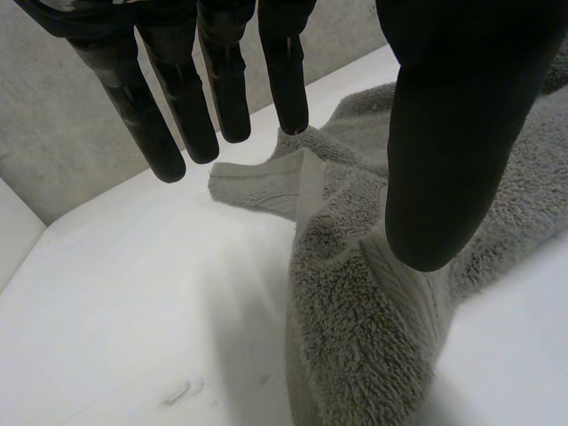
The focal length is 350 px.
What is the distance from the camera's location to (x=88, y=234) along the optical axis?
498 millimetres

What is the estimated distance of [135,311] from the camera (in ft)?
0.921

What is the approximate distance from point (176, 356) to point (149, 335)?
0.040 meters

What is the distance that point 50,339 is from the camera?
0.303 meters

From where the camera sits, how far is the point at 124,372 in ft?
0.743

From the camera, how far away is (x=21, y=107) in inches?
23.48

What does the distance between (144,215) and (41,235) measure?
29.3cm

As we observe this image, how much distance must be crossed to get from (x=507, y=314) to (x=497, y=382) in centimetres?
3.4

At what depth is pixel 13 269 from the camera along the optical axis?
506mm

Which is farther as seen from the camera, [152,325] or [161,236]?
[161,236]

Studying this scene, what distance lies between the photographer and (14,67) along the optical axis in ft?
1.878

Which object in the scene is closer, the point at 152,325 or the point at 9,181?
the point at 152,325

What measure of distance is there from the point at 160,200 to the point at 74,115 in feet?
0.953

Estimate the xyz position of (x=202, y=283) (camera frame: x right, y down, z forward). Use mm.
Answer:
(-64, 53, 274)

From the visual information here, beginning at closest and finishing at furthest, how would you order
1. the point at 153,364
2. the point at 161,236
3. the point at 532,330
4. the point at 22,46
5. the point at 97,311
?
the point at 532,330 → the point at 153,364 → the point at 97,311 → the point at 161,236 → the point at 22,46

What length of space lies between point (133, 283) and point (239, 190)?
13.7cm

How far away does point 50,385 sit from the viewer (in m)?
0.248

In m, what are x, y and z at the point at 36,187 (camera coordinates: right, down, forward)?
(-0.468, -0.053, 0.651)

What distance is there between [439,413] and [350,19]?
29.19 inches

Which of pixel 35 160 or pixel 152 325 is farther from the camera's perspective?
pixel 35 160

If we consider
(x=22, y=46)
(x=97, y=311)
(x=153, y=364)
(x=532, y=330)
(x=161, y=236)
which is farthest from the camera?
(x=22, y=46)

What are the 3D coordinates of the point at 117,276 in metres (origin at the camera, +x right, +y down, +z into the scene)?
(-0.167, 0.060, 0.346)

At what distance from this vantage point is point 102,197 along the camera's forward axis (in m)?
0.657
